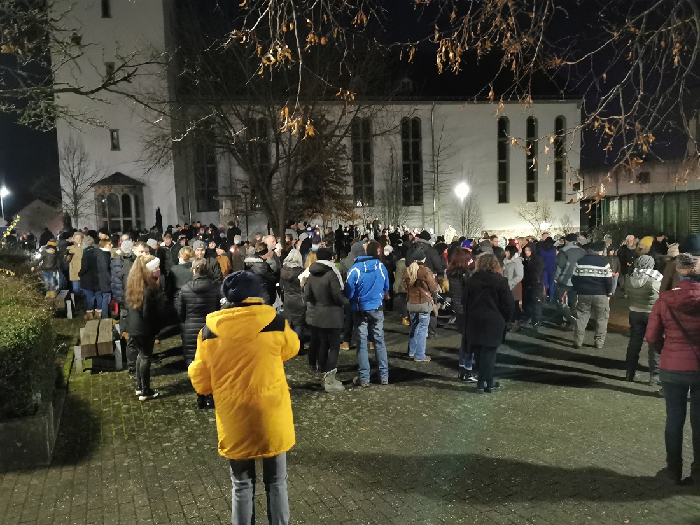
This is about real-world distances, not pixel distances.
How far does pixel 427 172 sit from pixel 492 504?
3961cm

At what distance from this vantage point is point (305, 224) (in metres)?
31.8

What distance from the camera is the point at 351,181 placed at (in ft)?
131

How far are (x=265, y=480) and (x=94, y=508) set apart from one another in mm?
1783

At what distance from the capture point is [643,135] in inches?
203

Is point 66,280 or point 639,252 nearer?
point 639,252

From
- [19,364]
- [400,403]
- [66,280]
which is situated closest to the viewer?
[19,364]

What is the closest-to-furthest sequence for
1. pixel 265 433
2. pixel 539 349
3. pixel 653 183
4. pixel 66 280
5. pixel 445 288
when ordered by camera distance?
pixel 265 433 < pixel 539 349 < pixel 445 288 < pixel 66 280 < pixel 653 183

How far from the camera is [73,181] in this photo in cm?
3375

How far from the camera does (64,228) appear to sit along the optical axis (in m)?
33.2

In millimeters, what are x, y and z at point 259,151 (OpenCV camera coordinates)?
(-4760, -5845, 28234)

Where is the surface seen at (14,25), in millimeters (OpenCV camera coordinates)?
(-4973, -3514, 7984)

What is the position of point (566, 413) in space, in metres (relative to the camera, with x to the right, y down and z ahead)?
(2.54, 1.78, 6.32)

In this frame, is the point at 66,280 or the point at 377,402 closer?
the point at 377,402

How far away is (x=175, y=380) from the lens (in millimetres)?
8086

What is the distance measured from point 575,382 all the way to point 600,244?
3.28 metres

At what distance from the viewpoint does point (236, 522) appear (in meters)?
3.66

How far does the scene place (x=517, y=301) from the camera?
11.4 metres

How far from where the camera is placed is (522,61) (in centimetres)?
548

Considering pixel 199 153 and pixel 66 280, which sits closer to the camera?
pixel 66 280

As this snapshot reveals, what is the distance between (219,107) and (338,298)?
18.7m

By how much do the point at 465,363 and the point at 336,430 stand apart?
253cm

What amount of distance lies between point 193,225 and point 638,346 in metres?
18.4
